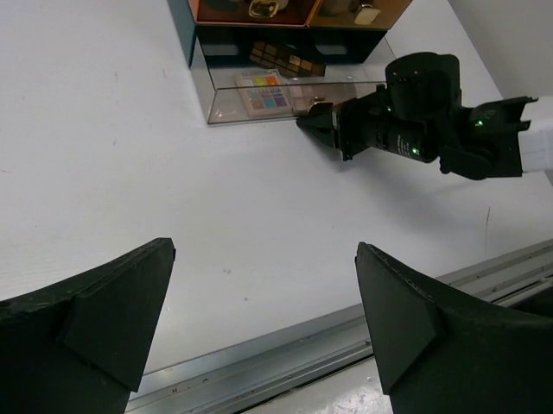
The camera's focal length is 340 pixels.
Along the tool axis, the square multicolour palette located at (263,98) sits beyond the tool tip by 349 millimeters.
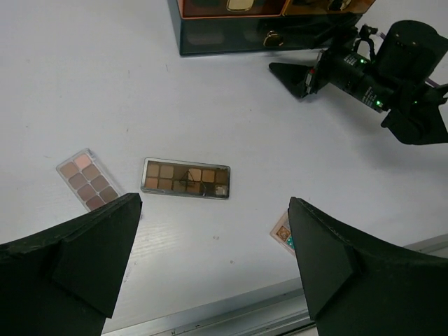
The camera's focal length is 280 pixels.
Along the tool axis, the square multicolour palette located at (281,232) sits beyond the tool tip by 109 millimeters.
